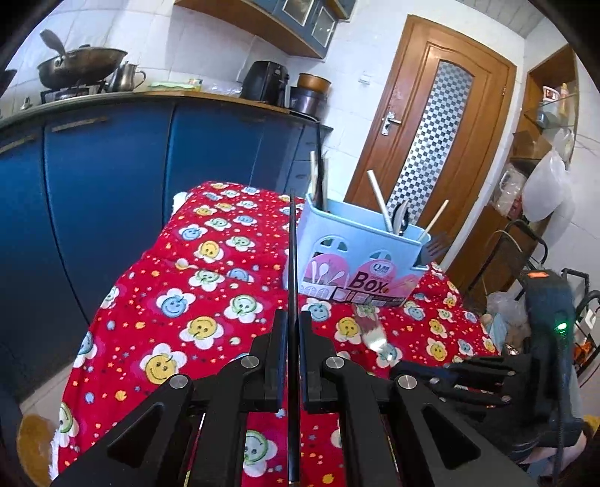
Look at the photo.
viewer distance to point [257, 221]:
40.5 cm.
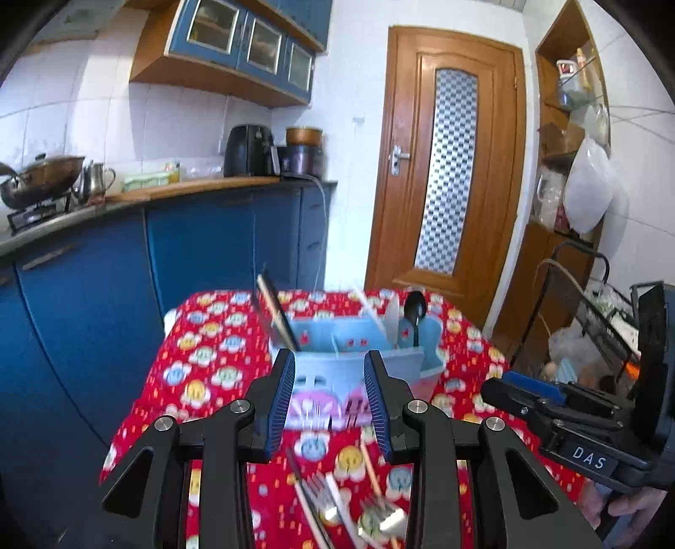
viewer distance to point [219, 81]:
85.5 cm.
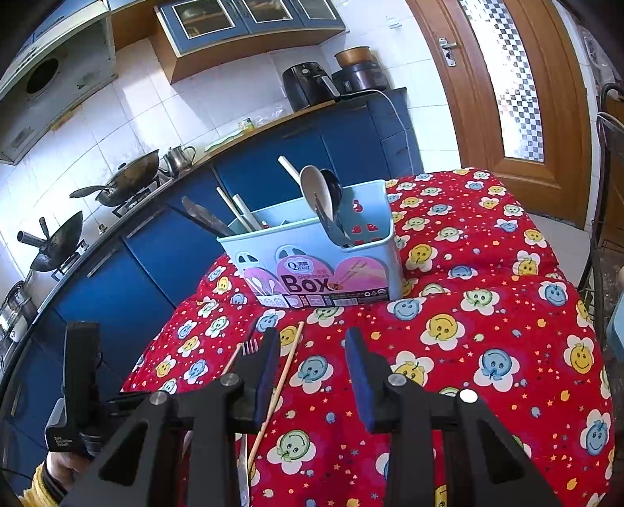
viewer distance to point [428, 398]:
6.3 cm.
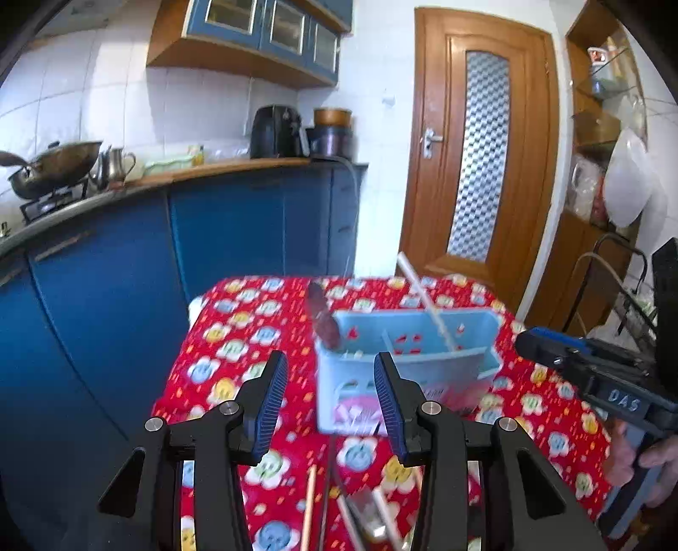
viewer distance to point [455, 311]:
25.2 cm.
